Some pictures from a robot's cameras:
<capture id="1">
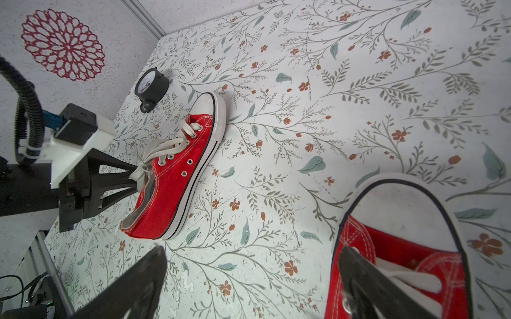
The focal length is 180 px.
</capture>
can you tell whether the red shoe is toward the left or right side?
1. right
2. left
2
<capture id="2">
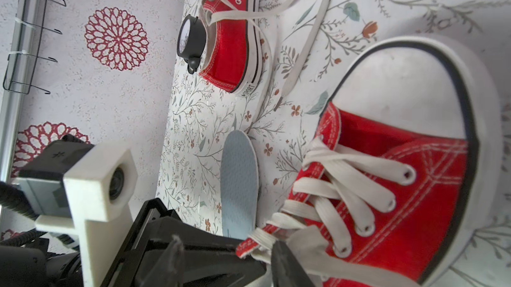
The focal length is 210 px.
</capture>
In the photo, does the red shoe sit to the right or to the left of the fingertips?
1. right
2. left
1
